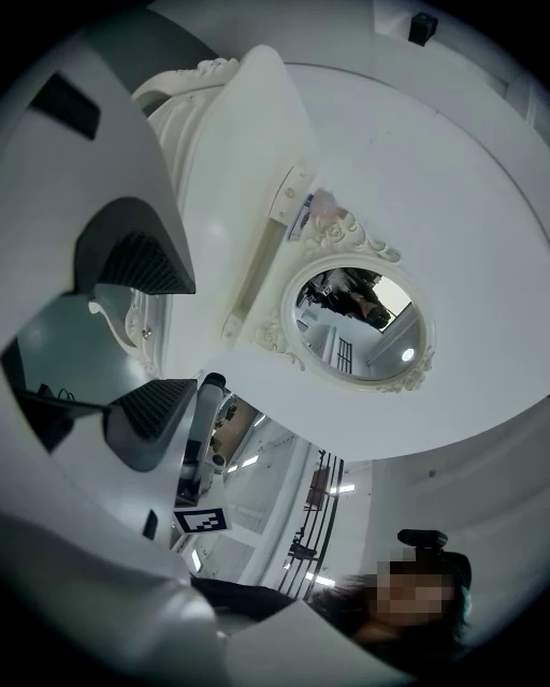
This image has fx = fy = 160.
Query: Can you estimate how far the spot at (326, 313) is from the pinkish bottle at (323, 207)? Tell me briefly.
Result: Close to 0.391 metres.
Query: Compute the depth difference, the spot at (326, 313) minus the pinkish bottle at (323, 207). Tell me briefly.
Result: 0.288 metres more distance.
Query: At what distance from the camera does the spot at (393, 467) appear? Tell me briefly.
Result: Somewhere near 2.946 metres.
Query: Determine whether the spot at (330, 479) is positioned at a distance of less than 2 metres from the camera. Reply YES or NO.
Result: NO
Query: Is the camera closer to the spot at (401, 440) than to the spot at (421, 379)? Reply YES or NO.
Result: NO
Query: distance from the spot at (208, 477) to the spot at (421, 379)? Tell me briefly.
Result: Best guess: 0.776 metres.
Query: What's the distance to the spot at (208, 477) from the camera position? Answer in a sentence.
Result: That's 0.142 metres.
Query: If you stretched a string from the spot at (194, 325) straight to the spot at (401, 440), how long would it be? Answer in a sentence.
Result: I get 1.273 metres.
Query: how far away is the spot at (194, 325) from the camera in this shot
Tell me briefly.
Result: Roughly 0.463 metres.
